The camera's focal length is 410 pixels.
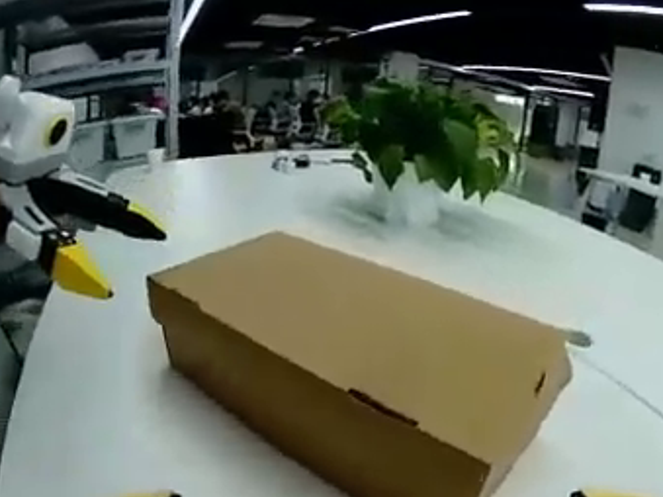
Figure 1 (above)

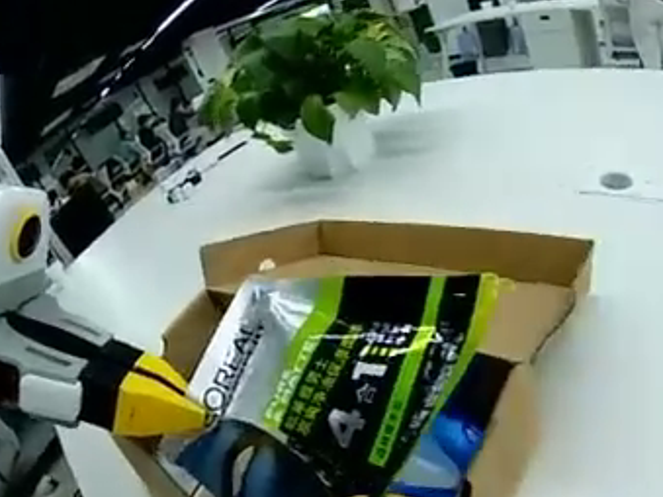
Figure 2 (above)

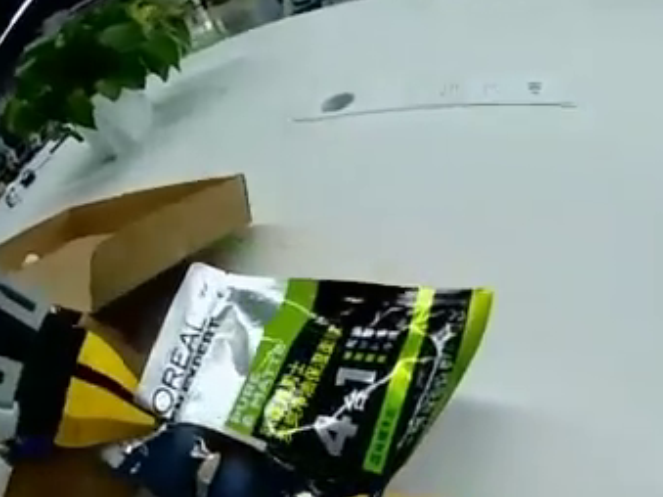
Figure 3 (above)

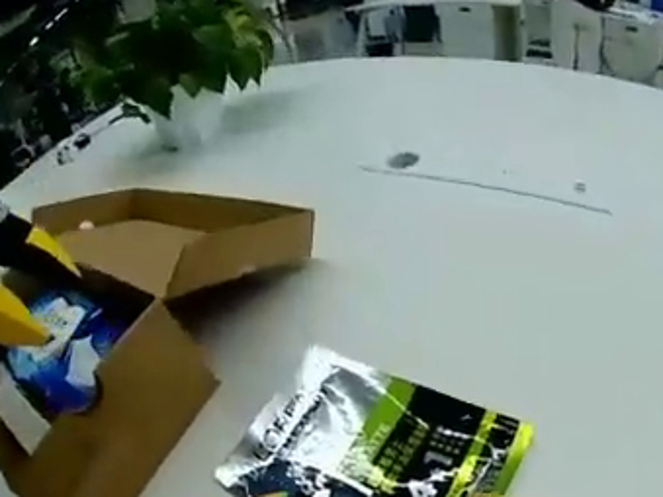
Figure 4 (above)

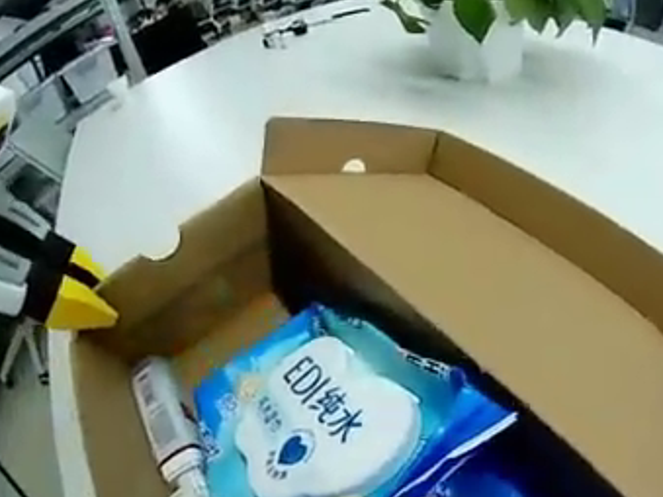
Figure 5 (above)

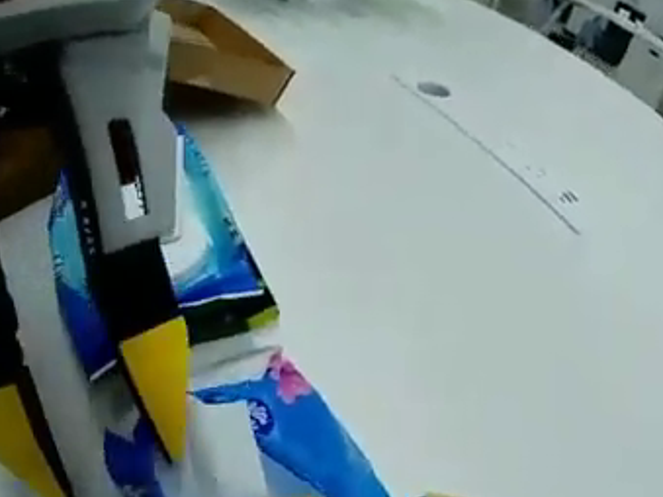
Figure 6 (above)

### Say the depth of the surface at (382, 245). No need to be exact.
About 28 cm.

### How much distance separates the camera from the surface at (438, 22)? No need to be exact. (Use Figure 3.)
It's 57 cm away.

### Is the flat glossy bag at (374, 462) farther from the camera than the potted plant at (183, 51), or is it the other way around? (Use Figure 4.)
The potted plant.

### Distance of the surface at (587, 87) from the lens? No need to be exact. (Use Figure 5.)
That's 47 cm.

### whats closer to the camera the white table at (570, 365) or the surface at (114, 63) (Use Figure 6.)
That's the surface at (114, 63).

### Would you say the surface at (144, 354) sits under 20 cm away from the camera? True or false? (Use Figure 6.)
True.

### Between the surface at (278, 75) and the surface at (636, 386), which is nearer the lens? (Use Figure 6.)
Should be the surface at (636, 386).

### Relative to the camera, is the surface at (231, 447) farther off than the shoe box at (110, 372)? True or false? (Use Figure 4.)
True.

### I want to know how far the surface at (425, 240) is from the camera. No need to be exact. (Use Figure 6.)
It's 29 cm away.

